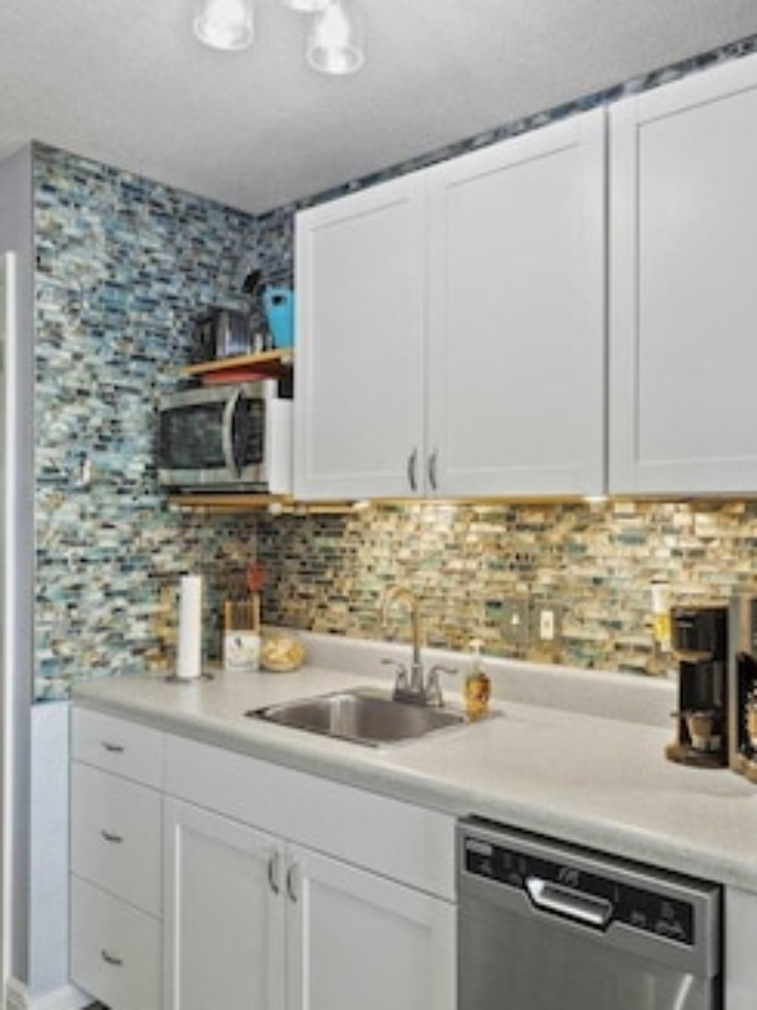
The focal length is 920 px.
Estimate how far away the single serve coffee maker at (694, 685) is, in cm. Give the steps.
Opposite edges: (700, 603), (699, 767)
Real size ≈ 31.3 cm
Apparent size = √((700 - 699)² + (767 - 603)²) = 164 px
Depth = focal length × real size / apparent size = 920 × 31.3 / 164 = 175.6 cm
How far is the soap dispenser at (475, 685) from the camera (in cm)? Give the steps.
Opposite edges: (477, 639), (477, 720)
Real size ≈ 19.6 cm
Apparent size = 720 - 639 = 81 px
Depth = focal length × real size / apparent size = 920 × 19.6 / 81 = 222.6 cm
